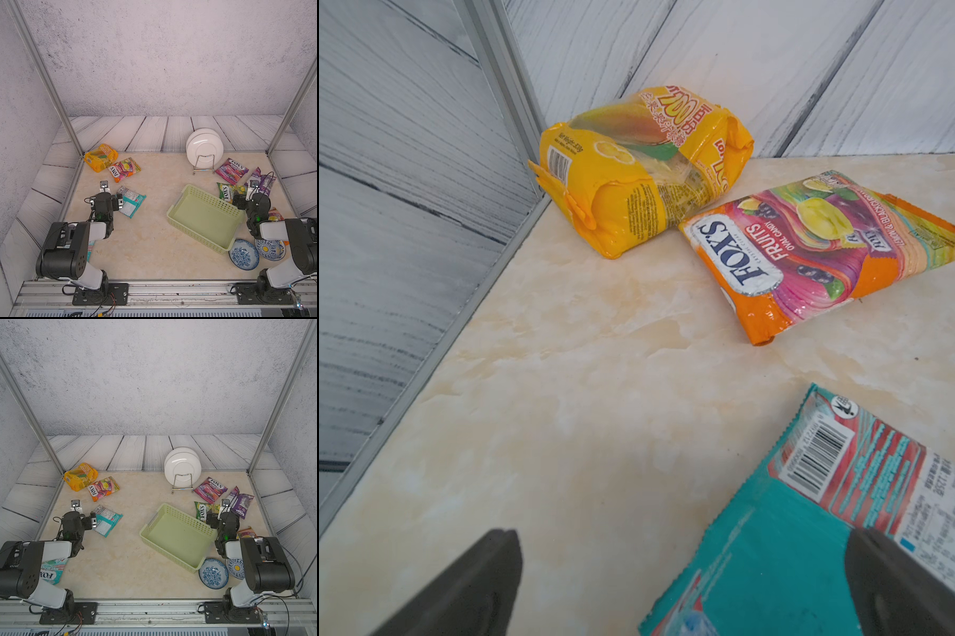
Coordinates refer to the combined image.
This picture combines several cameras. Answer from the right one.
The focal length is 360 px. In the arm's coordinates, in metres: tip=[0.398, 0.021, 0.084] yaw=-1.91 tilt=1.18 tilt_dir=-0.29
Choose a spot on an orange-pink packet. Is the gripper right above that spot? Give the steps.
Orange-pink packet: pixel (816, 248)
Where the gripper would land: (689, 581)
Gap right in the image ≈ 0.092 m
Gap up in the image ≈ 0.170 m
Image right, in the arm's axes = (cos(yaw), sin(yaw)) = (cos(-1.91), sin(-1.91)) = (-0.333, -0.943)
Image up, in the arm's axes = (-sin(yaw), cos(yaw)) = (0.943, -0.333)
Move = gap right × image right + gap up × image up = 0.092 × (-0.333, -0.943) + 0.170 × (0.943, -0.333) = (0.130, -0.143) m
New position = tip + move = (0.398, 0.021) + (0.130, -0.143) = (0.528, -0.122) m
Distance to move = √(0.130² + (-0.143)²) = 0.193 m
Lined up (within 0.02 m)? 0.193 ≥ 0.02, so no
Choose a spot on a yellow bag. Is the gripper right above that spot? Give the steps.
Yellow bag: pixel (635, 176)
Where the gripper would land: (689, 581)
Gap right in the image ≈ -0.028 m
Gap up in the image ≈ 0.233 m
Image right, in the arm's axes = (cos(yaw), sin(yaw)) = (cos(-1.91), sin(-1.91)) = (-0.333, -0.943)
Image up, in the arm's axes = (-sin(yaw), cos(yaw)) = (0.943, -0.333)
Move = gap right × image right + gap up × image up = -0.028 × (-0.333, -0.943) + 0.233 × (0.943, -0.333) = (0.229, -0.051) m
New position = tip + move = (0.398, 0.021) + (0.229, -0.051) = (0.627, -0.030) m
Distance to move = √(0.229² + (-0.051)²) = 0.235 m
Lined up (within 0.02 m)? 0.235 ≥ 0.02, so no
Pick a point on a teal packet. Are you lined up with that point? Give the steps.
Teal packet: pixel (800, 550)
Where the gripper would land: (689, 581)
Gap right in the image ≈ 0.045 m
Gap up in the image ≈ 0.007 m
Image right, in the arm's axes = (cos(yaw), sin(yaw)) = (cos(-1.91), sin(-1.91)) = (-0.333, -0.943)
Image up, in the arm's axes = (-sin(yaw), cos(yaw)) = (0.943, -0.333)
Move = gap right × image right + gap up × image up = 0.045 × (-0.333, -0.943) + 0.007 × (0.943, -0.333) = (-0.008, -0.045) m
New position = tip + move = (0.398, 0.021) + (-0.008, -0.045) = (0.390, -0.024) m
Distance to move = √((-0.008)² + (-0.045)²) = 0.046 m
Lined up (within 0.02 m)? 0.046 ≥ 0.02, so no
